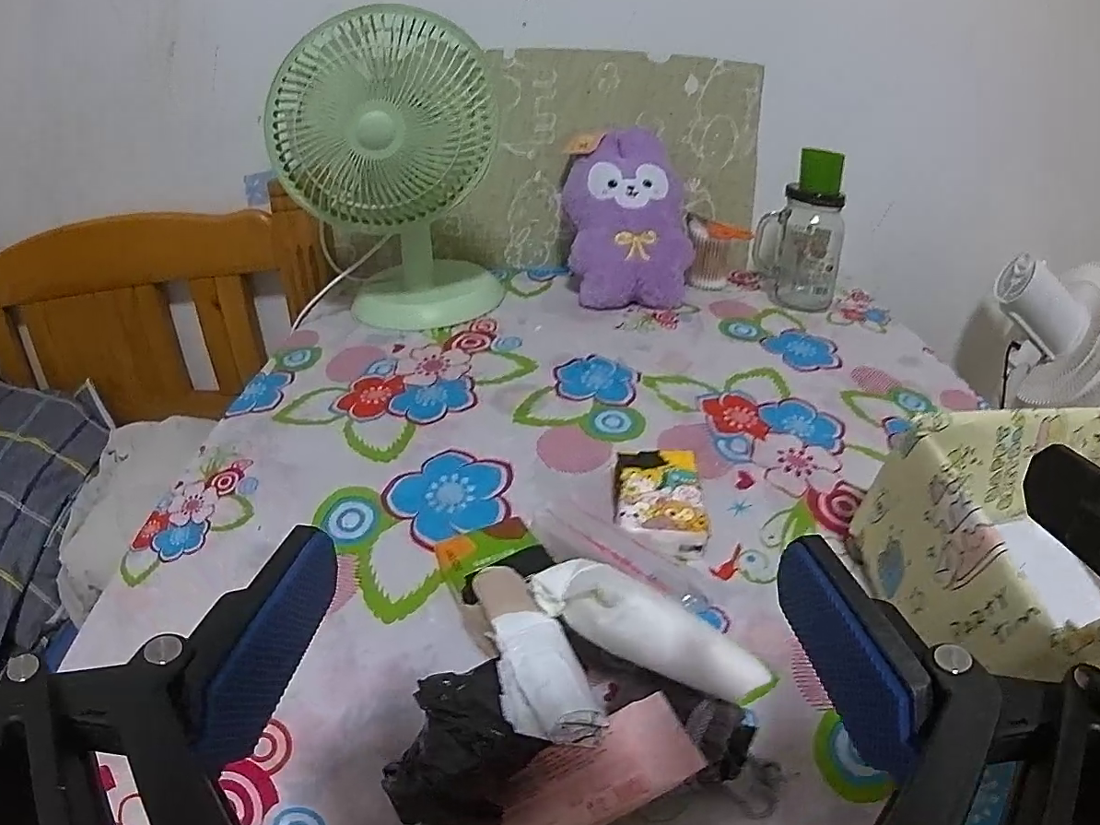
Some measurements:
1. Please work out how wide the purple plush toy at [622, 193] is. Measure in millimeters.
Around 125 millimeters.
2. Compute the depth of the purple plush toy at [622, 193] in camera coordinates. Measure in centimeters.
Around 59.4 centimeters.
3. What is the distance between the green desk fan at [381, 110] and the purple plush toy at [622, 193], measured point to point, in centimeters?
Around 27.9 centimeters.
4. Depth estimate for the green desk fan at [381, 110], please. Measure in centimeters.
Around 42.2 centimeters.
